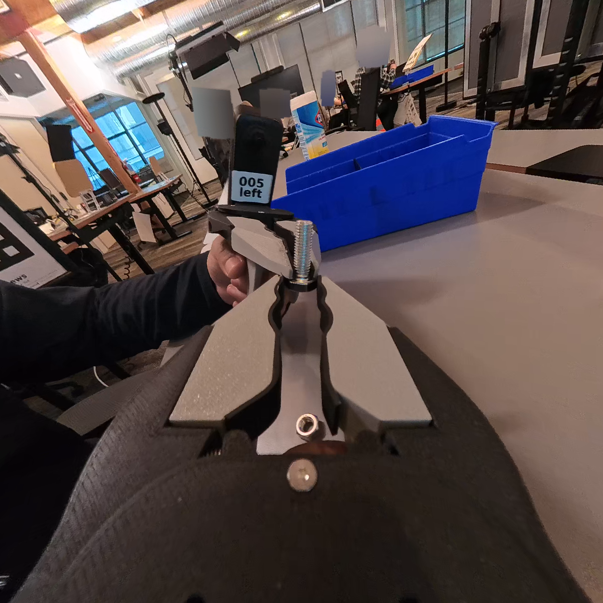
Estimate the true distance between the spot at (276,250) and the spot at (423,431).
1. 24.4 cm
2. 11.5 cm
2
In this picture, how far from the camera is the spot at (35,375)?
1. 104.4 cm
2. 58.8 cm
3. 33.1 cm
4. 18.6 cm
3
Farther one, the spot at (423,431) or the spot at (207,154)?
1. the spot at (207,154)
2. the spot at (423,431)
1
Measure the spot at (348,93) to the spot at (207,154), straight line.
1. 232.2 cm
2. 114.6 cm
1
